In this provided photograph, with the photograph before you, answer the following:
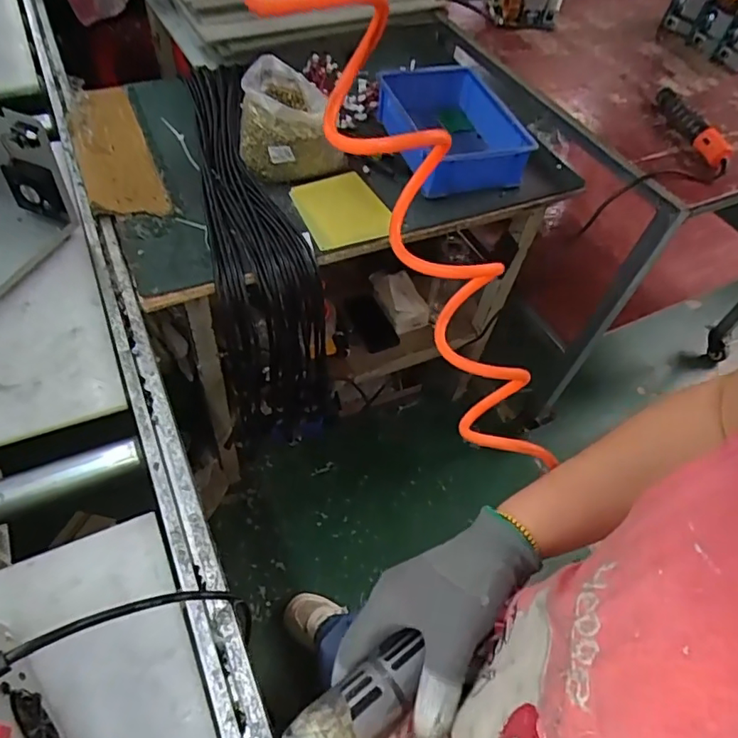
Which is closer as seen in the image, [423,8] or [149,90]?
[149,90]

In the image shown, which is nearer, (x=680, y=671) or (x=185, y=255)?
(x=680, y=671)

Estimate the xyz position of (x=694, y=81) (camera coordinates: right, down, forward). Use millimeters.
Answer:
(711, -629, 1215)

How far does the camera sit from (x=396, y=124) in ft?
3.39

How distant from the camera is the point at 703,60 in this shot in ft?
4.15

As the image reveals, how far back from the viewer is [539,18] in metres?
1.32

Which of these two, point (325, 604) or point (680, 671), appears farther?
point (325, 604)

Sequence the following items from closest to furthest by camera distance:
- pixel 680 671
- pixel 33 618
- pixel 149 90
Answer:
pixel 680 671 → pixel 33 618 → pixel 149 90

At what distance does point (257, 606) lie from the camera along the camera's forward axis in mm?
1235

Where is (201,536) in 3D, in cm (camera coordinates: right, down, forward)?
(-17.8, 17.8, 59.2)

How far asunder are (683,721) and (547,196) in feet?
3.25

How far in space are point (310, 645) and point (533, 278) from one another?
106.8 cm

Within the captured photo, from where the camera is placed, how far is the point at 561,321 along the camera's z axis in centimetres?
147.4

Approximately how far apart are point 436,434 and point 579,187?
743 millimetres

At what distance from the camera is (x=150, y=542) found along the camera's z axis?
0.58m

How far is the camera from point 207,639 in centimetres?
53.3

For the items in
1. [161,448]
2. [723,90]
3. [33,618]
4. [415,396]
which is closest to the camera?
[33,618]

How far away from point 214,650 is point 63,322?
46.2 centimetres

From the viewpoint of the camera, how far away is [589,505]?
1.191 feet

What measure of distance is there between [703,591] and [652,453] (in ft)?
0.61

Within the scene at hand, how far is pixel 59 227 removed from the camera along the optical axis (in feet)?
2.65

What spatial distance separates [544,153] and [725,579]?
95.3 centimetres

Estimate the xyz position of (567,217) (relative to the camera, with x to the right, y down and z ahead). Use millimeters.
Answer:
(554, -422, 1554)
